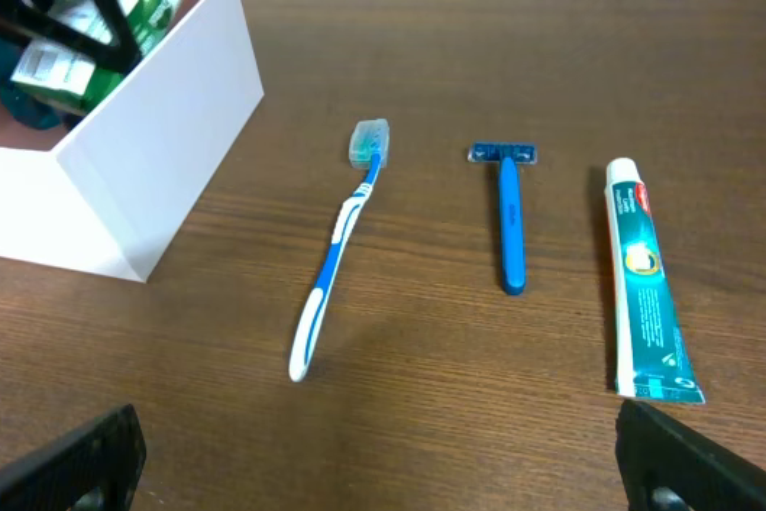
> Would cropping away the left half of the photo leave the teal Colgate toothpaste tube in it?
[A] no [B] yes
B
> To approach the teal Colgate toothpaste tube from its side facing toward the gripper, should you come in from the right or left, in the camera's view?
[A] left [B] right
A
